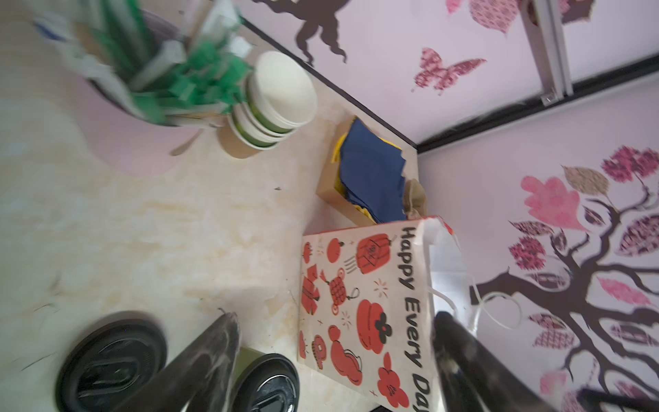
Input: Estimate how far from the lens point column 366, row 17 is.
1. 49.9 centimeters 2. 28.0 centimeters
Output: 1. 49.9 centimeters
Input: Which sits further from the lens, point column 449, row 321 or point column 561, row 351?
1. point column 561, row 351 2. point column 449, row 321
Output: 1. point column 561, row 351
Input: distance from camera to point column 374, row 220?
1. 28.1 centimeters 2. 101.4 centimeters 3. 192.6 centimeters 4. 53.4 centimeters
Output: 4. 53.4 centimeters
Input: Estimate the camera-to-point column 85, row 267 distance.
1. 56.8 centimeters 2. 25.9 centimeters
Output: 2. 25.9 centimeters
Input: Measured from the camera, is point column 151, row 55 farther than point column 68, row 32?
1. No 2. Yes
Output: 2. Yes
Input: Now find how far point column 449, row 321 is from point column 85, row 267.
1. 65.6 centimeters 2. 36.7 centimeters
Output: 2. 36.7 centimeters
